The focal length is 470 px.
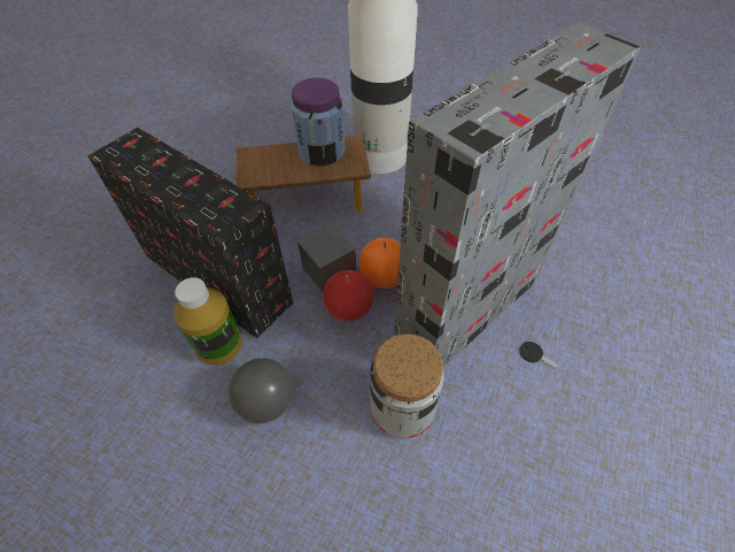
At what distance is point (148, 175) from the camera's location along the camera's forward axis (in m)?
0.495

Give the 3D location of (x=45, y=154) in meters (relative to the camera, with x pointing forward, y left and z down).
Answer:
(0.791, 0.538, -0.202)

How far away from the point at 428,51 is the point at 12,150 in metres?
0.794

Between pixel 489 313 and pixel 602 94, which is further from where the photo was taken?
pixel 489 313

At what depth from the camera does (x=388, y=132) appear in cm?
69.4

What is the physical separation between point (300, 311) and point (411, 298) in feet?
0.632

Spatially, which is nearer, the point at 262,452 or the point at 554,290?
the point at 262,452

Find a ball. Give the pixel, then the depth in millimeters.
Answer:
(261, 390), 465 millimeters

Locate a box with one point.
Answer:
[198,225]

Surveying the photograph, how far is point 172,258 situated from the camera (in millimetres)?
572

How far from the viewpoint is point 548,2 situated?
1118 mm

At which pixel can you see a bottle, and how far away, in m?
(207, 322), 0.490 m

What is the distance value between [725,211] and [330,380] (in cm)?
62.7

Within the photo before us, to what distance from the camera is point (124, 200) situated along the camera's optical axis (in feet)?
1.770

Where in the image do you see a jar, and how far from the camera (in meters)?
[318,121], 0.595 meters

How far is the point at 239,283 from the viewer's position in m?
0.489

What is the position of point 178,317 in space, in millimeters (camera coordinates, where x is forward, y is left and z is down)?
(492, 196, 44)

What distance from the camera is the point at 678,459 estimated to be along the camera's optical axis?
0.482 meters

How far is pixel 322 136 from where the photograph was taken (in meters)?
0.613

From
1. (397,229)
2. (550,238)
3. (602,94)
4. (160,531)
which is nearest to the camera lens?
(602,94)

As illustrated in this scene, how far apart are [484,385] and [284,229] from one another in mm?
349
